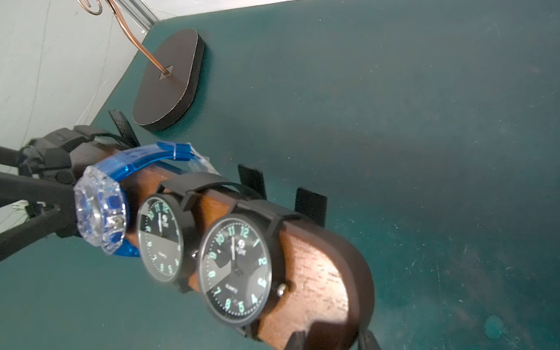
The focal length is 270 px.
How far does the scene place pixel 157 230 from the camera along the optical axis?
14.2 centimetres

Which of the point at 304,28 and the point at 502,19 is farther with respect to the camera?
the point at 304,28

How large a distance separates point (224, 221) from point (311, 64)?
341mm

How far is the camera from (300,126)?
35.9 cm

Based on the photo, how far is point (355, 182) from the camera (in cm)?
28.1

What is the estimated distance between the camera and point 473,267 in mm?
191

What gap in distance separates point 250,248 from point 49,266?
520mm

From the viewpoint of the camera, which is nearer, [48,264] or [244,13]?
[48,264]

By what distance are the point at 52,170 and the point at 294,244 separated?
0.575 feet

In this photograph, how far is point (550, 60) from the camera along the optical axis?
0.230 meters

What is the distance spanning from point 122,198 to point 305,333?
0.124m

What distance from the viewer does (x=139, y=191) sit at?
0.556 feet

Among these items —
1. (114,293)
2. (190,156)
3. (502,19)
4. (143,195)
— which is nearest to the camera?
(143,195)

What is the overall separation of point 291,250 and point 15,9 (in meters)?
0.725

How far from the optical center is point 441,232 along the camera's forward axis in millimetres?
215

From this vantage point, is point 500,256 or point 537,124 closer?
point 500,256

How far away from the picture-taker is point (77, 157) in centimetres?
20.8

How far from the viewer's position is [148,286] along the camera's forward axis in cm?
36.2

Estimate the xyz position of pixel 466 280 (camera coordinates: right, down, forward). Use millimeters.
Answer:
(148, 78, 190)

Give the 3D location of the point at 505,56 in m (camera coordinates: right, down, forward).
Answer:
(0.237, -0.117, 0.256)

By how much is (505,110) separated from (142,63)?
70.9cm

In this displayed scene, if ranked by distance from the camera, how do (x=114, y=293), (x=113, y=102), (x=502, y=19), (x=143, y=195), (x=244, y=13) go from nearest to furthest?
(x=143, y=195) < (x=502, y=19) < (x=114, y=293) < (x=244, y=13) < (x=113, y=102)

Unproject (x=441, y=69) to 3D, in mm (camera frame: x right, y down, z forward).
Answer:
(184, -112, 288)
